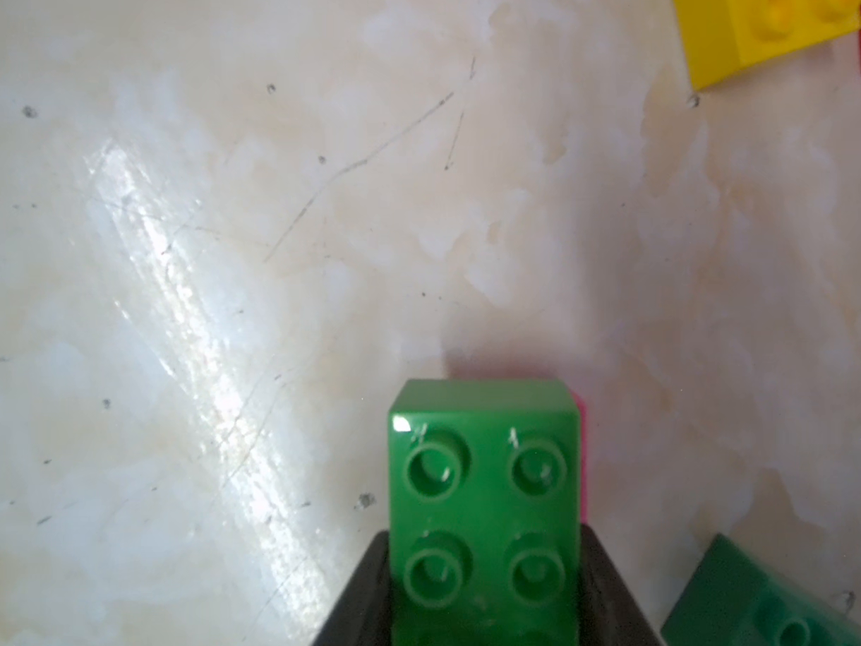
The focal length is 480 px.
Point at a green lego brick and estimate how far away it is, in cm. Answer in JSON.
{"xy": [485, 442], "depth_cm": 8.0}
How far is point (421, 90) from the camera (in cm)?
11.1
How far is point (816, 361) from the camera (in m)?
0.135
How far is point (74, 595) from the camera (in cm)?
10.4
